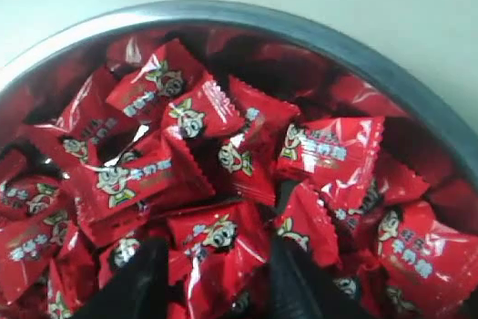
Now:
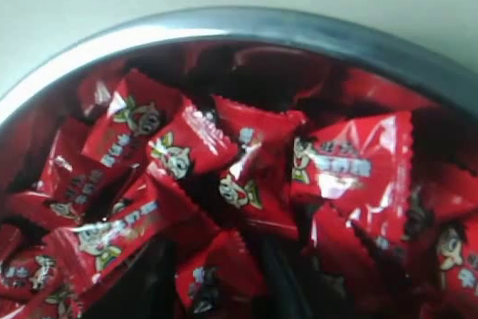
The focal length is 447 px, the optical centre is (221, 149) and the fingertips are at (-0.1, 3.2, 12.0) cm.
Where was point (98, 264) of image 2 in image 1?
[111, 202]
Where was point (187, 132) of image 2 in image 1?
[204, 101]
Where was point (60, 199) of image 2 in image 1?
[76, 136]
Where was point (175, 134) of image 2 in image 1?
[193, 100]
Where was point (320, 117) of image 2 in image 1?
[308, 114]
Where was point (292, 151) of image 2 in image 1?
[285, 135]
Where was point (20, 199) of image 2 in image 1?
[38, 129]
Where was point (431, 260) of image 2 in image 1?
[373, 232]
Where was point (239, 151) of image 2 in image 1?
[244, 125]
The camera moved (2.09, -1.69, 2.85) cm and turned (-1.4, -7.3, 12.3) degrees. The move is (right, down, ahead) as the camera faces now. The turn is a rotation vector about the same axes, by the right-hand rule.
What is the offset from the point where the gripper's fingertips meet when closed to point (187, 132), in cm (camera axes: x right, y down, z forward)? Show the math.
Same point in image 1: (204, 101)
Lens distortion: small
Without the rotation = (204, 101) rotated by (1.4, 7.3, -12.3) degrees = (250, 89)
Shift in x = 250 - 187 = 63 px
Pixels from centre = 250 - 221 = 29 px
Depth = (focal length · move right - pixels from centre · move ahead) / shift = (447 · 2.09 - 29 · 2.85) / 63 = (934.23 - 82.65) / 63 = 851.58 / 63 = 13.5 cm
Right of the camera = (x - centre x) · depth / focal length = (187 - 221) · 13.5 / 447 = -1.0 cm
Down from the camera = (y - centre y) · depth / focal length = (132 - 149) · 13.5 / 447 = -0.5 cm
From the fingertips = (right, down, depth) - fingertips = (-1.0, -0.5, 13.5) - (-0.1, 3.2, 12.0) = (-0.9, -3.7, 1.5) cm
Would the fingertips close on that exact spot? no
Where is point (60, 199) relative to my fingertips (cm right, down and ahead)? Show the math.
Same point in image 1: (76, 136)
Lens distortion: small
Without the rotation = (76, 136) rotated by (1.4, 7.3, -12.3) degrees = (136, 150)
Shift in x = 136 - 60 = 76 px
Pixels from centre = 136 - 221 = -85 px
Depth = (focal length · move right - pixels from centre · move ahead) / shift = (447 · 2.09 - (-85) · 2.85) / 76 = (934.23 - (-242.25)) / 76 = 1176.48 / 76 = 15.5 cm
Right of the camera = (x - centre x) · depth / focal length = (60 - 221) · 15.5 / 447 = -5.6 cm
Down from the camera = (y - centre y) · depth / focal length = (199 - 149) · 15.5 / 447 = 1.7 cm
From the fingertips = (right, down, depth) - fingertips = (-5.6, 1.7, 15.5) - (-0.1, 3.2, 12.0) = (-5.5, -1.5, 3.5) cm
Would the fingertips close on that exact spot? no
